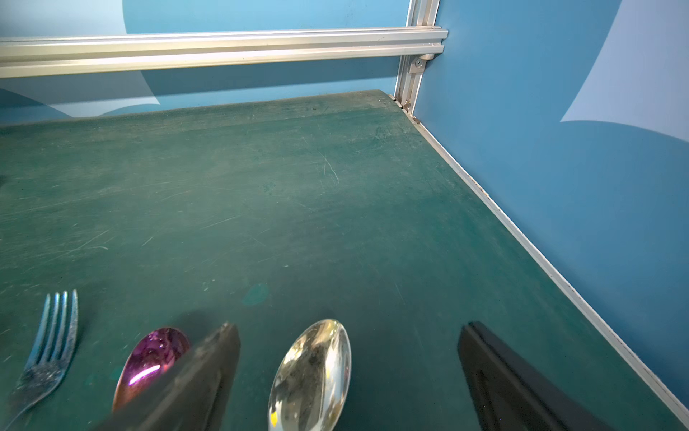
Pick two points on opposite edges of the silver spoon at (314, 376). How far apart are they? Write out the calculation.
Real size ≈ 4.3 cm
Edges: (277, 371), (348, 382)
Apparent size = √((348 − 277)² + (382 − 371)²) = 72 px
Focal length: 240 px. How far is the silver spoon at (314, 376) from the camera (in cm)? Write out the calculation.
Distance from the camera = focal length × real size ÷ apparent size = 240 × 4.3 ÷ 72 = 14.3 cm
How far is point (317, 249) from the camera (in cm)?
22.4
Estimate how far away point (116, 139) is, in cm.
31.7
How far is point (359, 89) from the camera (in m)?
0.449
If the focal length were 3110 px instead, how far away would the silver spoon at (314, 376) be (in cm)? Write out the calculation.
Distance from the camera = focal length × real size ÷ apparent size = 3110 × 4.3 ÷ 72 = 185.7 cm
